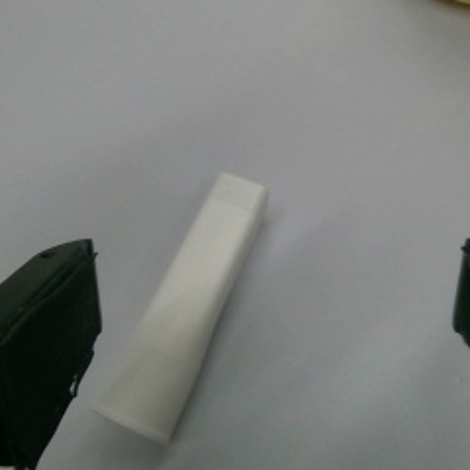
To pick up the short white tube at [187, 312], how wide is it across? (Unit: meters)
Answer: 0.021 meters
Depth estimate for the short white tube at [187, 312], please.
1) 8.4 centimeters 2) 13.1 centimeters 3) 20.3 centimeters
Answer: 2
